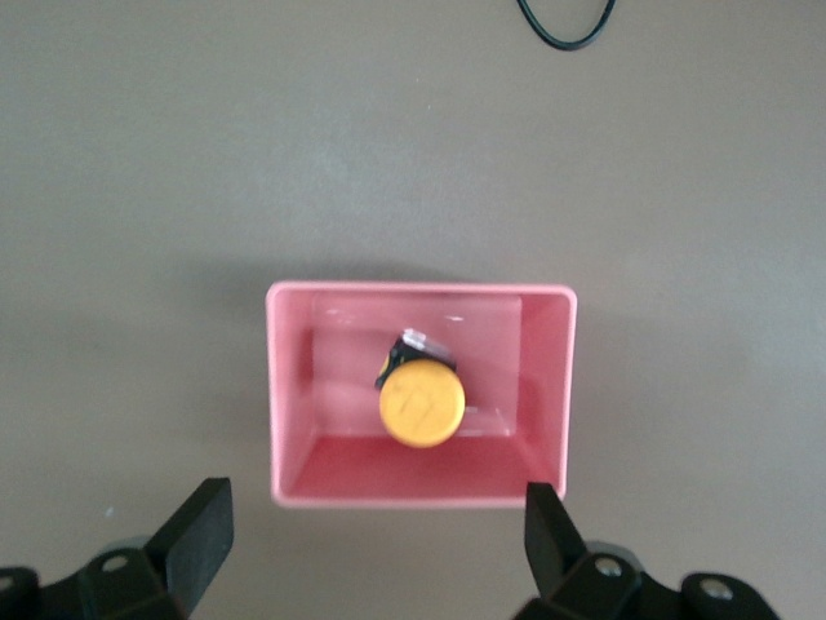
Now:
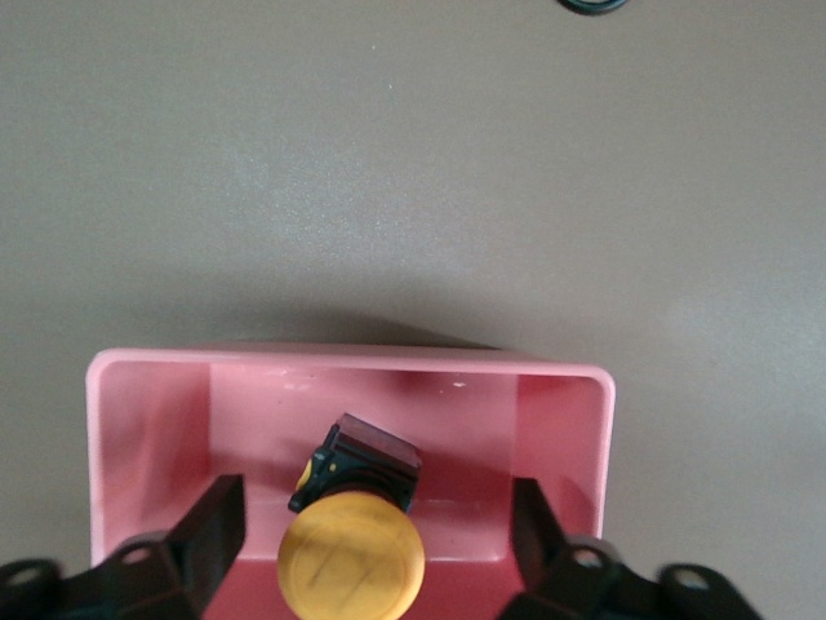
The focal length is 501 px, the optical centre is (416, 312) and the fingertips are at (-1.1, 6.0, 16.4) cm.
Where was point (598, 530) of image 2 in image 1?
[567, 408]
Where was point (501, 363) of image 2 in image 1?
[505, 287]
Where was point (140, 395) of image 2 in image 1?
[290, 313]
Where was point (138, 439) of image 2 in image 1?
[288, 342]
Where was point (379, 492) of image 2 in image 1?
[436, 362]
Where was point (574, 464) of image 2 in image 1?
[554, 357]
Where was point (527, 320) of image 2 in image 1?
[527, 267]
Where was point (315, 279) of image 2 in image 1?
[380, 242]
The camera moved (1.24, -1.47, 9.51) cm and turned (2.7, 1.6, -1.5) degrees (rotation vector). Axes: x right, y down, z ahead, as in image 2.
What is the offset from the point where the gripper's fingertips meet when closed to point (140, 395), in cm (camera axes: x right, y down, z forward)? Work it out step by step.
In image 1: (290, 313)
Lens distortion: small
With the camera's turn undone = (290, 313) rotated by (-2.7, -1.6, 1.5) degrees = (275, 333)
Shift in x = 275 - 140 = 135 px
Pixels from centre = 275 - 416 = -141 px
Depth = (focal length * move right - pixels from centre * move ahead) / shift = (501 * 1.24 - (-141) * 9.51) / 135 = (621.24 - (-1340.91)) / 135 = 1962.15 / 135 = 14.5 cm
Right of the camera = (x - centre x) * depth / focal length = (140 - 416) * 14.5 / 501 = -8.0 cm
Down from the camera = (y - centre y) * depth / focal length = (395 - 312) * 14.5 / 501 = 2.4 cm
Offset = (right, down, depth) - fingertips = (-8.0, 2.4, 14.5) - (-1.1, 6.0, 16.4) = (-6.9, -3.6, -1.9) cm
Between the fingers? no
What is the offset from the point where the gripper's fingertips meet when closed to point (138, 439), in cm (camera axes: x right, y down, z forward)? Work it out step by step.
In image 1: (288, 342)
Lens distortion: small
With the camera's turn undone = (288, 342) rotated by (-2.7, -1.6, 1.5) degrees = (271, 363)
Shift in x = 271 - 138 = 133 px
Pixels from centre = 271 - 416 = -145 px
Depth = (focal length * move right - pixels from centre * move ahead) / shift = (501 * 1.24 - (-145) * 9.51) / 133 = (621.24 - (-1378.95)) / 133 = 2000.19 / 133 = 15.0 cm
Right of the camera = (x - centre x) * depth / focal length = (138 - 416) * 15.0 / 501 = -8.3 cm
Down from the camera = (y - centre y) * depth / focal length = (439 - 312) * 15.0 / 501 = 3.8 cm
Offset = (right, down, depth) - fingertips = (-8.3, 3.8, 15.0) - (-1.1, 6.0, 16.4) = (-7.2, -2.2, -1.4) cm
Between the fingers? no
